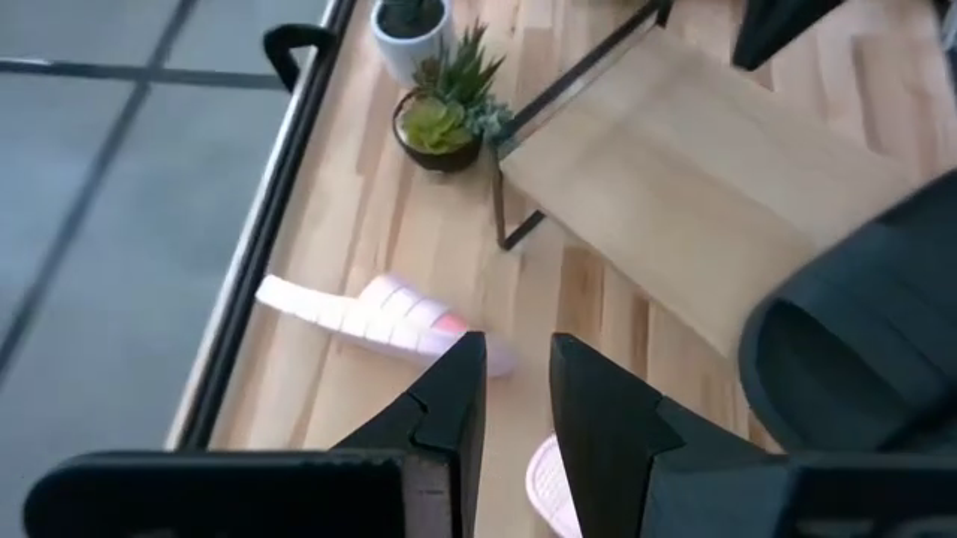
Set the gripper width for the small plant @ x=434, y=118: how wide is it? Around 0.067 m
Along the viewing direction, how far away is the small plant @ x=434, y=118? Around 0.494 m
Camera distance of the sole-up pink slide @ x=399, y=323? Around 0.392 m
